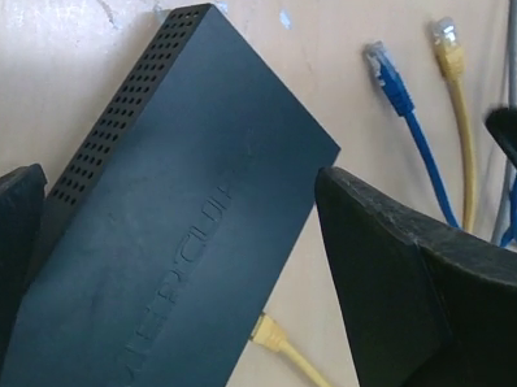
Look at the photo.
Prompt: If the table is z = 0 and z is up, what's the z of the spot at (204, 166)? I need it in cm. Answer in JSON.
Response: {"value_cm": 2.4}

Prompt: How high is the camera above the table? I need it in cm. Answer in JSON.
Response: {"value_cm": 16.8}

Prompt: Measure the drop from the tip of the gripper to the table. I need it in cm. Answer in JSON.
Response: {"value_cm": 4.7}

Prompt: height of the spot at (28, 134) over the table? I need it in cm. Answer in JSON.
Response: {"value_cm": 0.0}

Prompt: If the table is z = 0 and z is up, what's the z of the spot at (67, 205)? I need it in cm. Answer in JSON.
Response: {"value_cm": 1.7}

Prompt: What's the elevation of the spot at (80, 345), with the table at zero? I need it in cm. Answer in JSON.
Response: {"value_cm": 2.4}

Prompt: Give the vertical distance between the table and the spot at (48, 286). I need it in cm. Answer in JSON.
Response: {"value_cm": 2.4}

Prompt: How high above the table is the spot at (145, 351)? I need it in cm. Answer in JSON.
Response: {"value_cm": 2.4}

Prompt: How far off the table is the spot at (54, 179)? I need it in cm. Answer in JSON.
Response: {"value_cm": 0.0}

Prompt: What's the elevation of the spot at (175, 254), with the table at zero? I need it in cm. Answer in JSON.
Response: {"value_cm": 2.4}

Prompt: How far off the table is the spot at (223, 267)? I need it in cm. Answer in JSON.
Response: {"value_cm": 2.3}

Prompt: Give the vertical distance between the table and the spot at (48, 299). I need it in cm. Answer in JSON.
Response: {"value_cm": 2.4}

